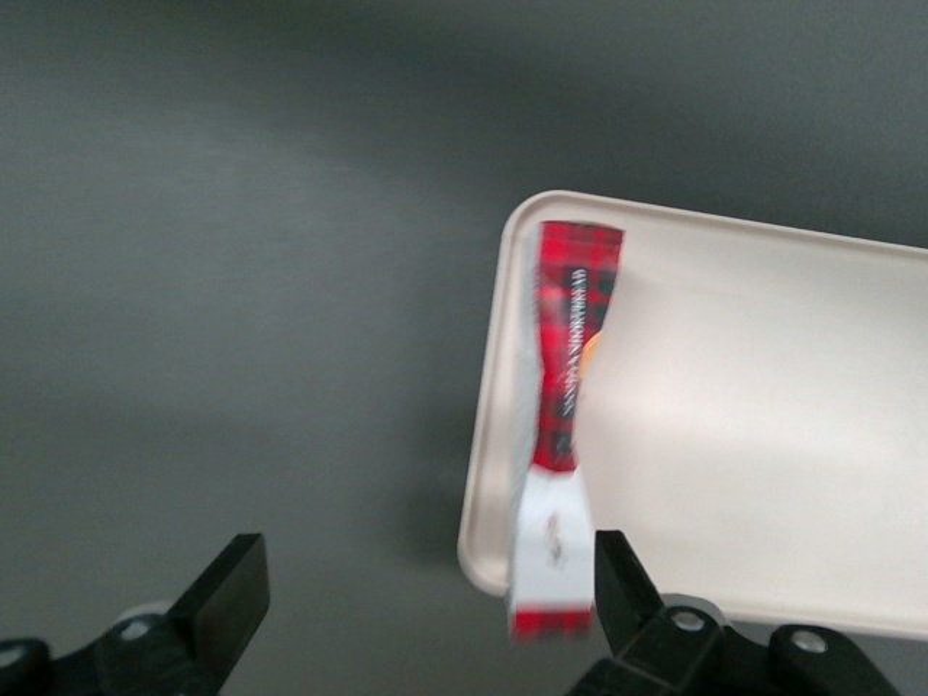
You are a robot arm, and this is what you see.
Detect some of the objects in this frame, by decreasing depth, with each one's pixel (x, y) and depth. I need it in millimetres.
- white plastic tray: [753, 409], 380 mm
- red plaid snack wrapper: [577, 264], 265 mm

